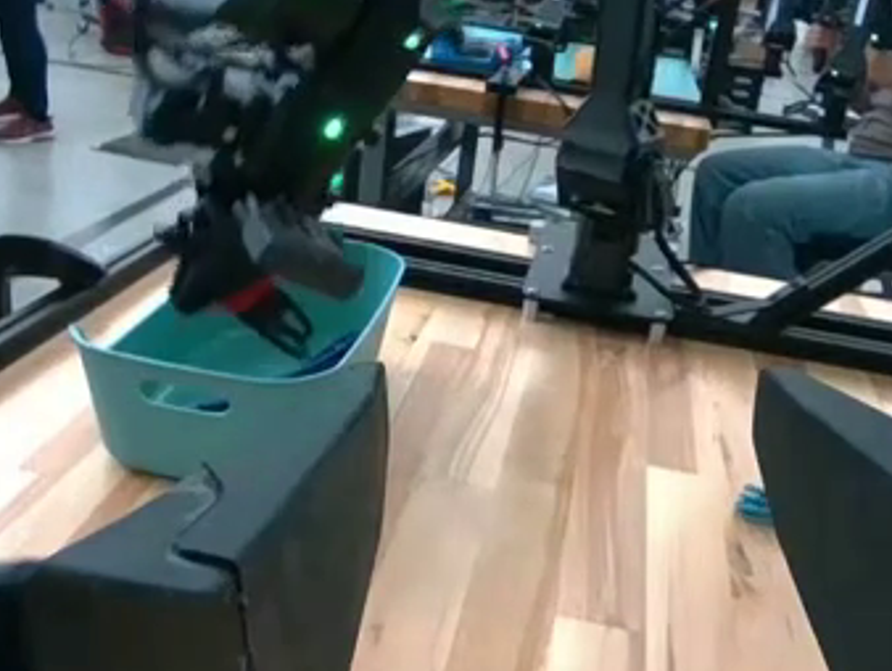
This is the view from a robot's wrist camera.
How far off are the gripper fingertips from the teal bin at x=191, y=376?
Answer: 353 mm
